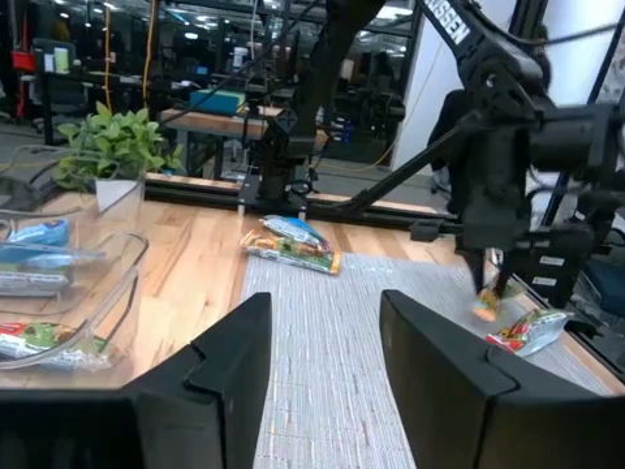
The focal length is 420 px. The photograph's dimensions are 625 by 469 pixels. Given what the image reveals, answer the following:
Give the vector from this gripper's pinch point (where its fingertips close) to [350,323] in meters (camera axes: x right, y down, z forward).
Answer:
(0.036, 0.075, 0.344)

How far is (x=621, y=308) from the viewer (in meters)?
1.486

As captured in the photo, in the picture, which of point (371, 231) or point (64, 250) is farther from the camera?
point (371, 231)

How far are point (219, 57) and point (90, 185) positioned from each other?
3.420 metres

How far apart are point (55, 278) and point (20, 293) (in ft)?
0.112

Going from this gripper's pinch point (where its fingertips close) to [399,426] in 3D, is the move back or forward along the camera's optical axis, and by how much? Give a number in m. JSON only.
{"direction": "forward", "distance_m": 0.214}

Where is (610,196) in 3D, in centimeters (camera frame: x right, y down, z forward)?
(28.4, -3.7, 41.4)

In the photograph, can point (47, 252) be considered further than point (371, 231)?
No

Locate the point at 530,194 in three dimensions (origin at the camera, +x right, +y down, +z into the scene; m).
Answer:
(0.225, -0.041, 0.445)

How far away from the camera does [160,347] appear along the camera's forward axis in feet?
1.206

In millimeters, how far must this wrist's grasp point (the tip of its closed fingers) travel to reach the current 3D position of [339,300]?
395

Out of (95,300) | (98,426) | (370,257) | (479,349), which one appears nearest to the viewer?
(98,426)

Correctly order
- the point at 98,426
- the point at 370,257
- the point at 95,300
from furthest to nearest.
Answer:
the point at 370,257, the point at 95,300, the point at 98,426

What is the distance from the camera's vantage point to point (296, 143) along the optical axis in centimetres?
68.7

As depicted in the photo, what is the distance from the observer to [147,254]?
0.537 m

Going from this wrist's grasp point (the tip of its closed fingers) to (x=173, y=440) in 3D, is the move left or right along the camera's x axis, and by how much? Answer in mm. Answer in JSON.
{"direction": "left", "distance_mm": 19}

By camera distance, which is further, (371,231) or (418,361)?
(371,231)

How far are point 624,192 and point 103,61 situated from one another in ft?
14.708

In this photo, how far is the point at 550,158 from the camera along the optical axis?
1.388ft

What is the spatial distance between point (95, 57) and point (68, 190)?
4.049 m

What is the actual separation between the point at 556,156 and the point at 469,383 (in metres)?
0.425

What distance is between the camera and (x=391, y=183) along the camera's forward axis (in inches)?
29.01

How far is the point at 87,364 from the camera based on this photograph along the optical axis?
1.001 feet

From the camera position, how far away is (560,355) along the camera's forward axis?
45.6 cm

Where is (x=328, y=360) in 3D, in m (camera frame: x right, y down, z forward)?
(0.015, 0.116, 0.390)

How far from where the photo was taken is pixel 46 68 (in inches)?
150.78

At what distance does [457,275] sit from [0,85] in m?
5.319
